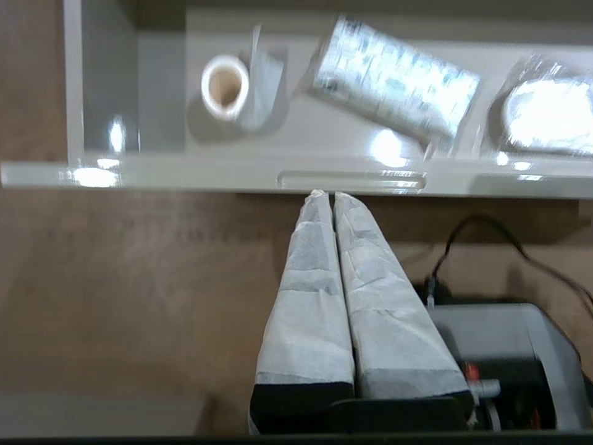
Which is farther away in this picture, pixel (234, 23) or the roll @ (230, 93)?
Pixel (234, 23)
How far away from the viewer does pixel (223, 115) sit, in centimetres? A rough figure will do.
43 centimetres
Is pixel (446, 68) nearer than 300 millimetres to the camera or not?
No
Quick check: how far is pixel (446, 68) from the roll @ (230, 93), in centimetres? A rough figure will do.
26 centimetres
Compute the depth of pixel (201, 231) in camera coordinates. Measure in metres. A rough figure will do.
0.93 metres
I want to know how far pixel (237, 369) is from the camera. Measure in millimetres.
949 millimetres
